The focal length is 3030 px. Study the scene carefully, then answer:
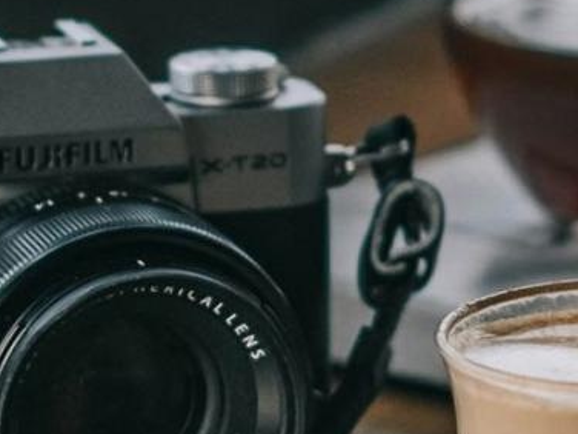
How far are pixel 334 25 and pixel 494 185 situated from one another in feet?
1.03

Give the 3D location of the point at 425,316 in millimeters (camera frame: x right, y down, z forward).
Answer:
(41, 30, 911)

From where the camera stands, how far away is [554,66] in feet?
3.13

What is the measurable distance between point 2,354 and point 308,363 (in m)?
0.09

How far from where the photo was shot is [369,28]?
1363 mm

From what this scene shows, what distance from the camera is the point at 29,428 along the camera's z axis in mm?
770

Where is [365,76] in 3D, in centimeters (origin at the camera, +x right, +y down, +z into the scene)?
(3, -6, 128)

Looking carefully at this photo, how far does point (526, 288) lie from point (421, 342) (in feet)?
0.75

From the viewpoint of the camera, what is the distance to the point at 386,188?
86 centimetres

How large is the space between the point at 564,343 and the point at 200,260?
134 mm

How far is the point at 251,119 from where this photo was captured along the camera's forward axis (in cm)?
81

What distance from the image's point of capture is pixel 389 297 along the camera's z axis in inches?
33.6

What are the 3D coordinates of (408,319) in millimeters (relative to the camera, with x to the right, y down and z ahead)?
(36, 31, 913)

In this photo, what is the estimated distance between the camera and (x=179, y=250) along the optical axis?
0.78 m

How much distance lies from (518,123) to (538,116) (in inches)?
0.4

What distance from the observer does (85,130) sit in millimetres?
790

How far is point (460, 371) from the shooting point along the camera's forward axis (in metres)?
0.66
